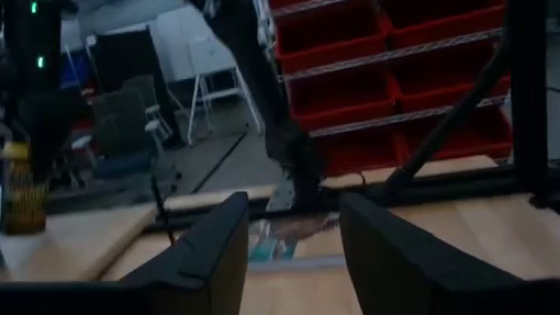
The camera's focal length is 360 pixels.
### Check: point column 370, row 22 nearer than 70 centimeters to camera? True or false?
False

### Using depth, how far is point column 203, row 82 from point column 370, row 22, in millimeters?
3673

